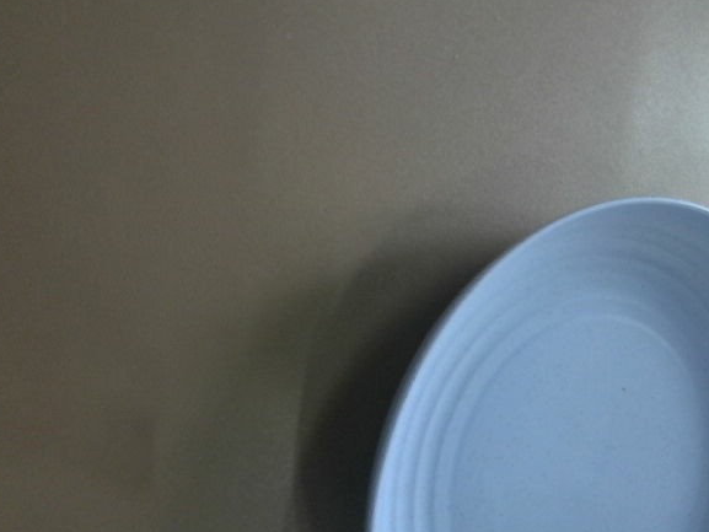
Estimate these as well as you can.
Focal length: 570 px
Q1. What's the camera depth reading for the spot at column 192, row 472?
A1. 7 inches

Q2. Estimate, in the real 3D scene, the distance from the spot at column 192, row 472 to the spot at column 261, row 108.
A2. 5 inches

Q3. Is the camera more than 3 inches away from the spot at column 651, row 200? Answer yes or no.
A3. Yes

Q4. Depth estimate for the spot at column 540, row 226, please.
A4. 9 inches

